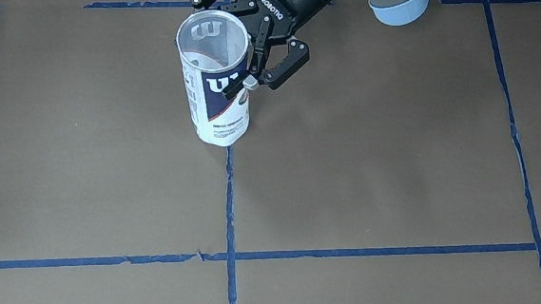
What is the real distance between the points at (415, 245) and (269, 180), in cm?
21.0
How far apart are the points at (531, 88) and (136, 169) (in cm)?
58.1
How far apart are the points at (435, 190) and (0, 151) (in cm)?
58.6
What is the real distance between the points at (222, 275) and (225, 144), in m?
0.18
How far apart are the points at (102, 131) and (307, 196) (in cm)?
29.3
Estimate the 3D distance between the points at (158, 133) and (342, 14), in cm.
33.7
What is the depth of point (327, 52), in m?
0.97
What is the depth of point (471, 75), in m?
0.96
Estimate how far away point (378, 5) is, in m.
0.84
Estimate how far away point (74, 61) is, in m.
0.94
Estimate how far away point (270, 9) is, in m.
0.73
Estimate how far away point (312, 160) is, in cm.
89.1
